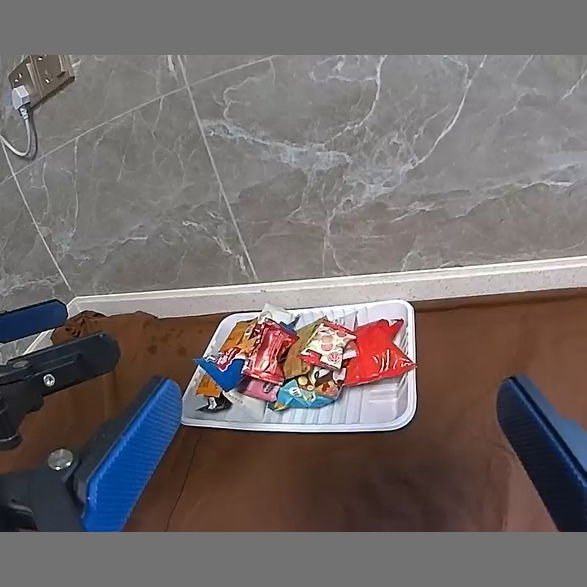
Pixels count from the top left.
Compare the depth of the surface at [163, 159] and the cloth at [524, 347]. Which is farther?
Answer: the surface at [163, 159]
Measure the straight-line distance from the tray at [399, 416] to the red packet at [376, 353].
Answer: roughly 7.7 centimetres
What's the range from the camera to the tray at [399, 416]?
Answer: roughly 37.5 centimetres
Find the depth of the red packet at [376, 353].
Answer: roughly 41.8 centimetres
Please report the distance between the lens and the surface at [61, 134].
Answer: roughly 50.7 centimetres
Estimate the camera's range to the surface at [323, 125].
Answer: roughly 41.0 centimetres
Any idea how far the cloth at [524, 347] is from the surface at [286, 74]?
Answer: roughly 42.7 centimetres
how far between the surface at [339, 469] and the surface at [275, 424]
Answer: roughly 9.2 centimetres
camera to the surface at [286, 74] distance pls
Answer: roughly 38.1 centimetres
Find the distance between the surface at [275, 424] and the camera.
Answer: roughly 41.8 centimetres
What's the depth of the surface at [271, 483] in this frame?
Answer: roughly 37.1 centimetres
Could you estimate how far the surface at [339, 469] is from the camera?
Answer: roughly 36.3 centimetres
